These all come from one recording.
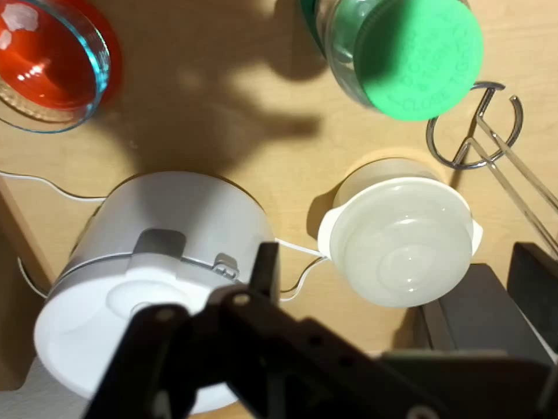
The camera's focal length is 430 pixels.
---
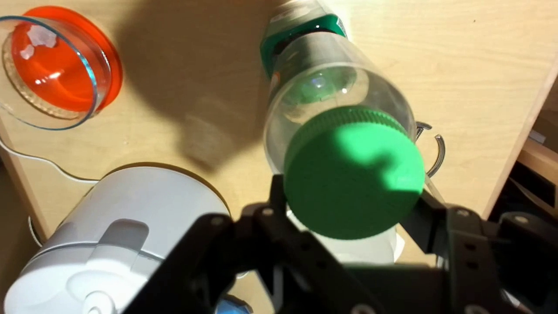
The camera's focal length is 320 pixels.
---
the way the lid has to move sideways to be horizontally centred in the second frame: right.
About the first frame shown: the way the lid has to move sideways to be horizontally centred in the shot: left.
